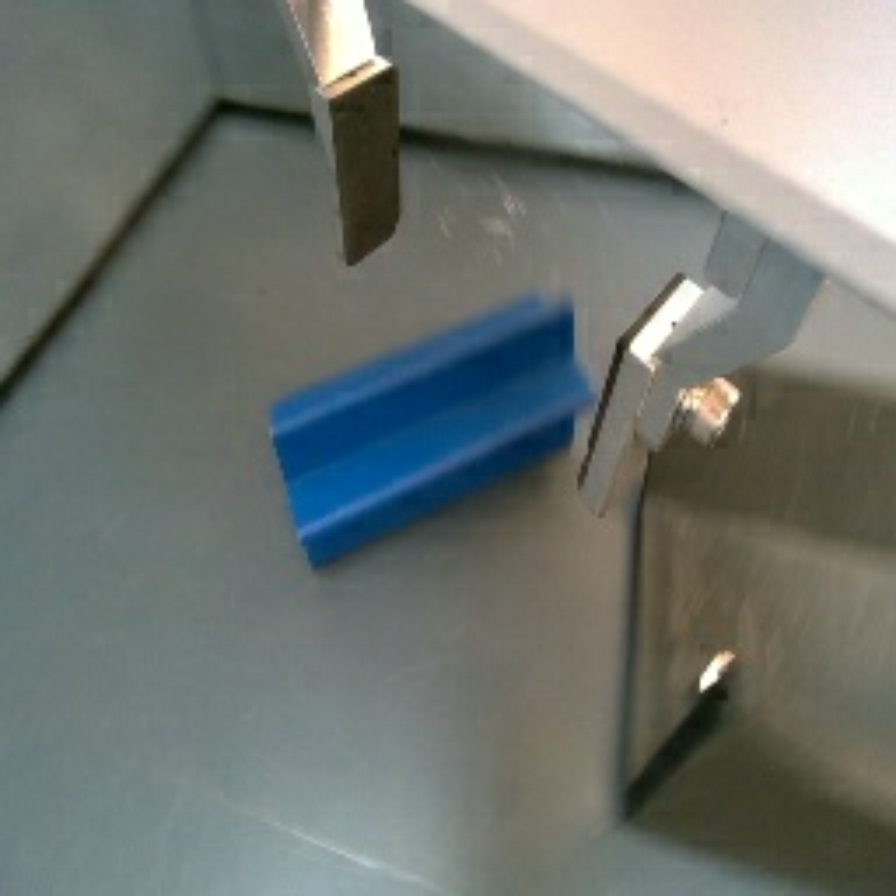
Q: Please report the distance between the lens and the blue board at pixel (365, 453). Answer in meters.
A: 0.170 meters
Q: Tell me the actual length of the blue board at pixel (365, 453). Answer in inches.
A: 3.9 inches
